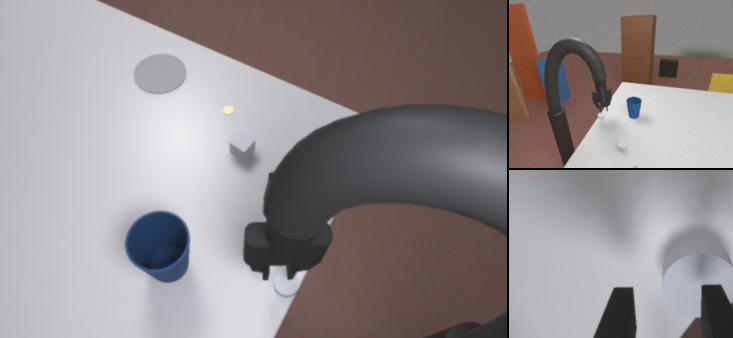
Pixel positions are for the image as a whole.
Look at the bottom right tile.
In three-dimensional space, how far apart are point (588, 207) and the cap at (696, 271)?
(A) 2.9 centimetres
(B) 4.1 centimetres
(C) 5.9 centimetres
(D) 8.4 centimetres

C

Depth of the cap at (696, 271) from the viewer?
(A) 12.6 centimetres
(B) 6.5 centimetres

A

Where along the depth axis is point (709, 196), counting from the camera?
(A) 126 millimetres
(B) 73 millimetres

A

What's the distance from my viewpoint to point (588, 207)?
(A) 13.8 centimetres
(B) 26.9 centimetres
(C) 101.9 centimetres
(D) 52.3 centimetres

A

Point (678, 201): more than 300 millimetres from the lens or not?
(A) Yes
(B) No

B

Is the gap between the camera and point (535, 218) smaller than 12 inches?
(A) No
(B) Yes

B

